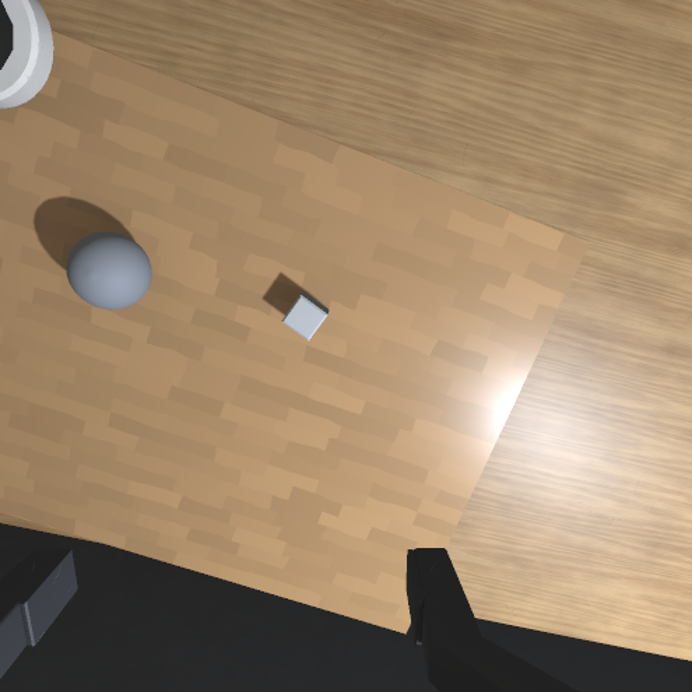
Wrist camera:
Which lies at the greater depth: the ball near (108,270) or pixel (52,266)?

pixel (52,266)

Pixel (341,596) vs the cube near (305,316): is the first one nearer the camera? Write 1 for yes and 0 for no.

0

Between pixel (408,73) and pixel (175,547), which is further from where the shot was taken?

pixel (175,547)

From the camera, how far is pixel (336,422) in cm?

42.2 cm

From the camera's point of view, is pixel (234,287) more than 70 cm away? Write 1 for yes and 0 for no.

0

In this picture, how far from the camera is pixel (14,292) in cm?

39.9 cm

